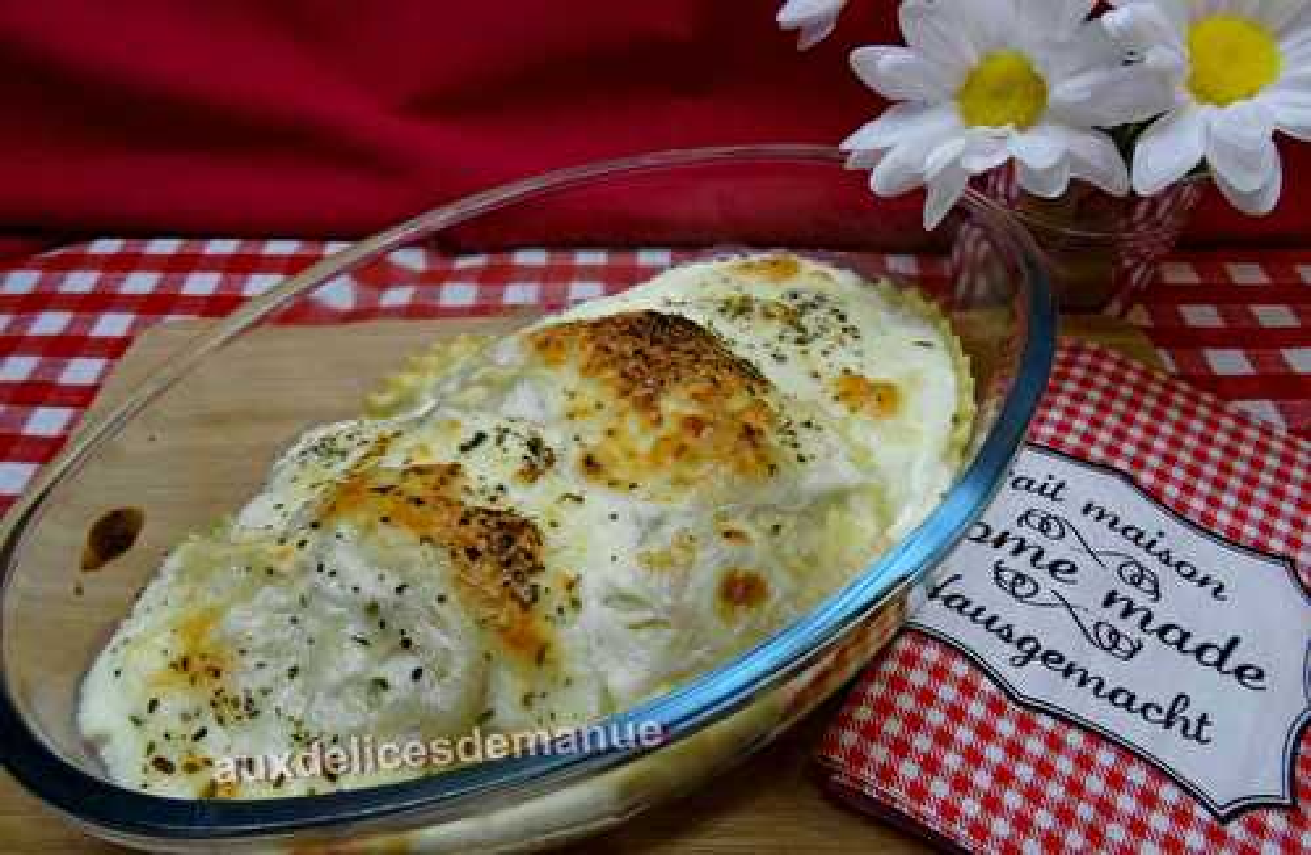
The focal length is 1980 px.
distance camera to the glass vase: 60.3 centimeters
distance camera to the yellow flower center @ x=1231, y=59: 50.6 centimeters
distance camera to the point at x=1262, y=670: 49.4 centimeters
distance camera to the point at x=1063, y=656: 49.8 centimeters
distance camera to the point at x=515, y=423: 49.9 centimeters
